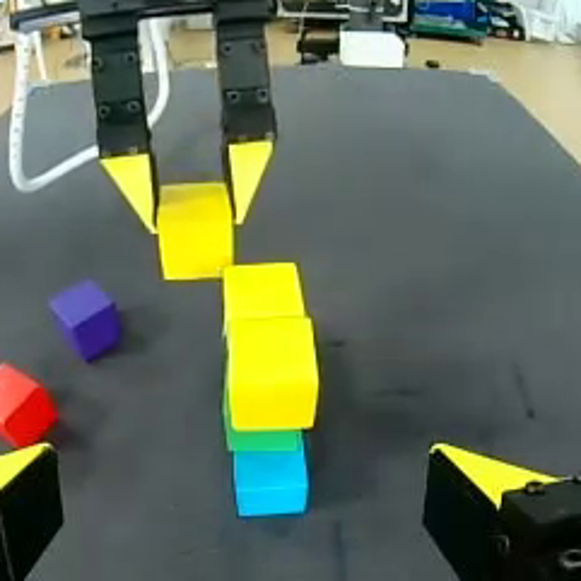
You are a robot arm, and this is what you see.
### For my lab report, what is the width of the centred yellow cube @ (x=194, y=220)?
3 cm

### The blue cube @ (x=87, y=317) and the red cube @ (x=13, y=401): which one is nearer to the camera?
the red cube

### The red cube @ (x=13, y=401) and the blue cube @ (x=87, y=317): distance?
7 cm

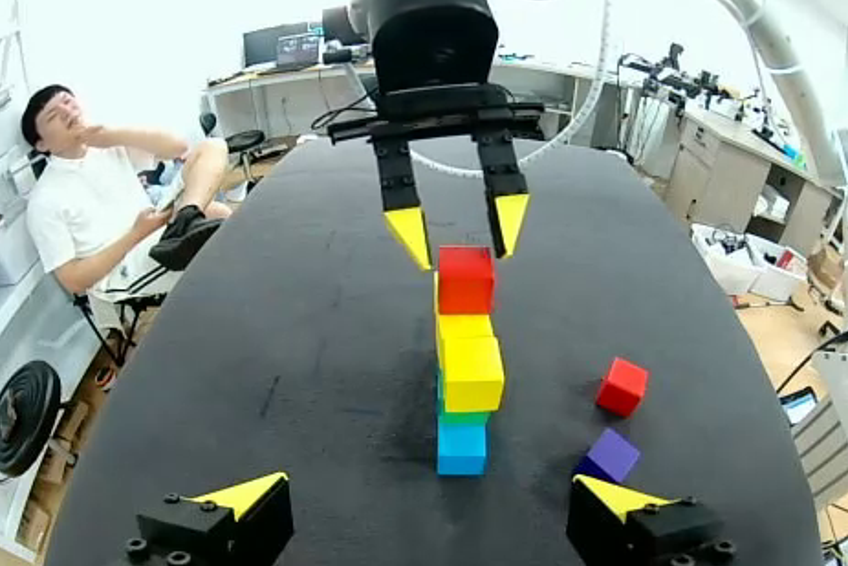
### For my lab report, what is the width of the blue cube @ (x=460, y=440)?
3 cm

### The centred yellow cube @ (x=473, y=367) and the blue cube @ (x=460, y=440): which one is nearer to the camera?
the centred yellow cube

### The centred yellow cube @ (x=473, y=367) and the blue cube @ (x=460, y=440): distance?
6 cm

